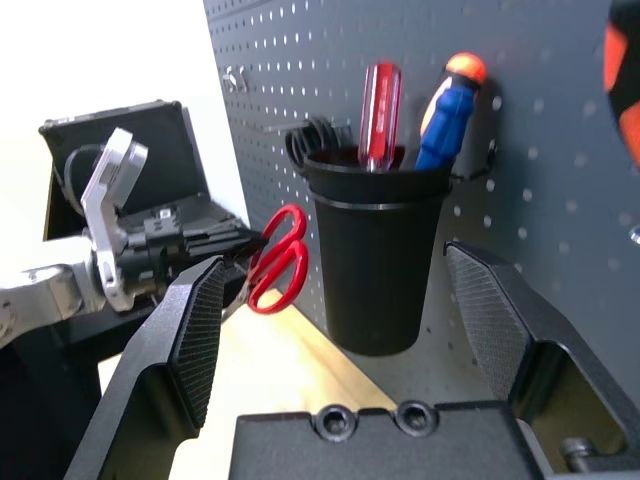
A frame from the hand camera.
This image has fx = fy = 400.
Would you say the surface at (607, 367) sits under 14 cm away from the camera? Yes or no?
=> No
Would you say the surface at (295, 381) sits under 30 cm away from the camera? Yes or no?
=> No
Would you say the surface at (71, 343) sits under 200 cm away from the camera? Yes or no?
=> Yes
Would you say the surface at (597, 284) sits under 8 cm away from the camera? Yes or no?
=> No
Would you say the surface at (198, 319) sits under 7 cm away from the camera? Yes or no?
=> No
